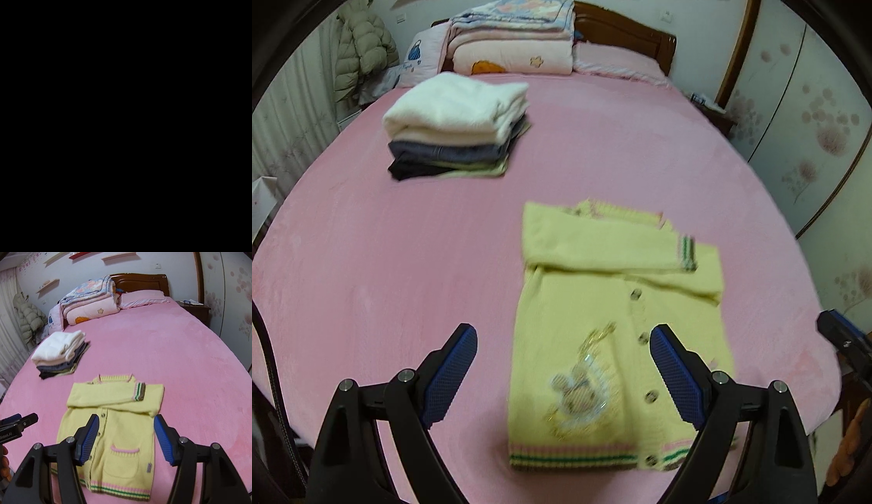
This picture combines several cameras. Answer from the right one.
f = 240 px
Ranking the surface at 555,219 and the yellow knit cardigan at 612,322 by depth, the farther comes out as the surface at 555,219.
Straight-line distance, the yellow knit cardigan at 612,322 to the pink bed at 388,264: 33.5cm.
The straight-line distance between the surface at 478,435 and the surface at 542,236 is 27.0cm.
